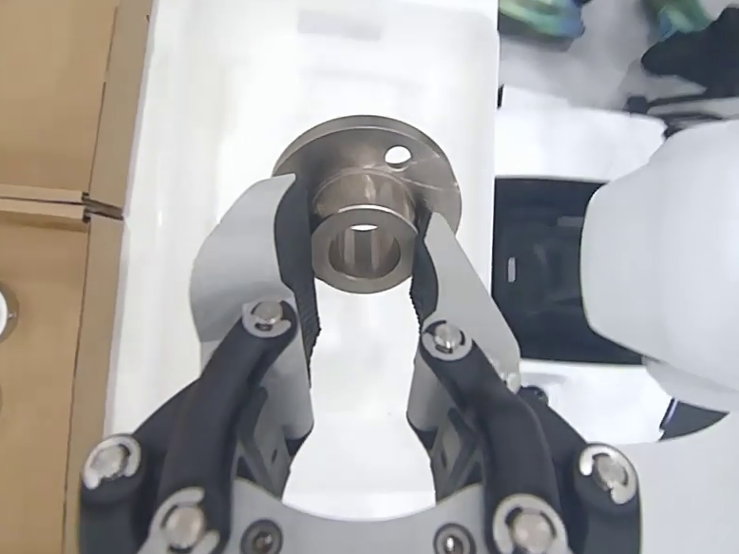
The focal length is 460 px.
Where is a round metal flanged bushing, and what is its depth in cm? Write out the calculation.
Pixel: (369, 173)
Edges: (311, 224), (451, 167)
Size in pixels = sqrt((451 - 311)^2 + (224 - 167)^2) = 151 px
Real size ≈ 4.2 cm
Depth = focal length * real size / size in pixels = 460 * 4.2 / 151 = 12.8 cm
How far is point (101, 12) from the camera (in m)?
0.351
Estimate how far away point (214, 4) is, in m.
0.361
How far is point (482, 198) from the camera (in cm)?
37.6
